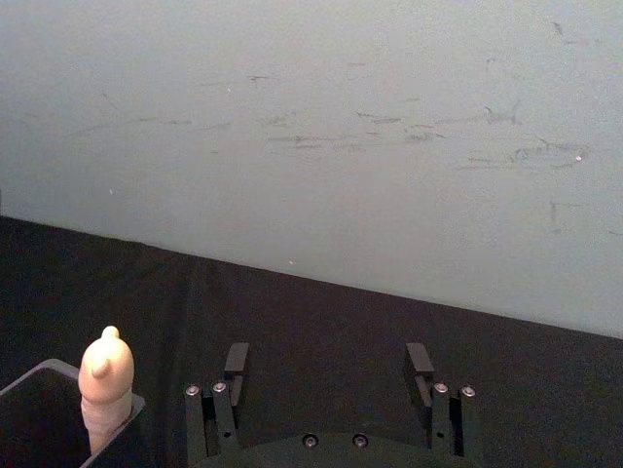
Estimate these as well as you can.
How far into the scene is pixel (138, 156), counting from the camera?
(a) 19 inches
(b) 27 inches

a

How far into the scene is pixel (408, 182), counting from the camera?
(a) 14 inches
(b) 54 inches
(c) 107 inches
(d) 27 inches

a

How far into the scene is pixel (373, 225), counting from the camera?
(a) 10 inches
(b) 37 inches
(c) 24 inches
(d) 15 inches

d

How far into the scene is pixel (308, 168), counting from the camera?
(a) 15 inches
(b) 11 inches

a

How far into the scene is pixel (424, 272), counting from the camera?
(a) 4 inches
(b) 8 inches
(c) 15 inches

c

